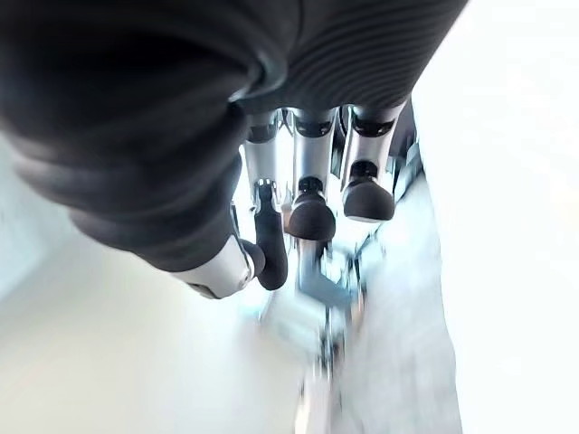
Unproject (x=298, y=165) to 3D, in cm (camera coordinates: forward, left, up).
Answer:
(15.4, -1.2, 3.6)

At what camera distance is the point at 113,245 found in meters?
0.081

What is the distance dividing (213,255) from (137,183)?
0.041 m

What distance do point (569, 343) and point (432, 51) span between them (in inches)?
9.39

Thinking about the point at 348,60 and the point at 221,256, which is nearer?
the point at 348,60

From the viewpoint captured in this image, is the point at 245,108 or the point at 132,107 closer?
the point at 132,107

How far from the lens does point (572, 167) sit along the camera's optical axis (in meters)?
0.239

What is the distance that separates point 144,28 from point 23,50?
0.019 meters

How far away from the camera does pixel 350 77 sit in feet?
0.258

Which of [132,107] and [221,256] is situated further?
[221,256]

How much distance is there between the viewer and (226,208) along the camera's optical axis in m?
0.086

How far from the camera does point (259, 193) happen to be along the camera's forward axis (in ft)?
0.514

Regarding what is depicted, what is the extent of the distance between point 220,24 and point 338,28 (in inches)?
1.12

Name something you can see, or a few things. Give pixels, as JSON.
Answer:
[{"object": "white quilt", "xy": [506, 180]}]

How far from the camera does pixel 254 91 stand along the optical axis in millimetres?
68

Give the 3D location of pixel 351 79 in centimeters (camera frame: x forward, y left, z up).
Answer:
(7.9, -2.1, 4.2)

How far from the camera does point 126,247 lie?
8.2 centimetres

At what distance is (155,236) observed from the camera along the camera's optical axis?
8.0cm
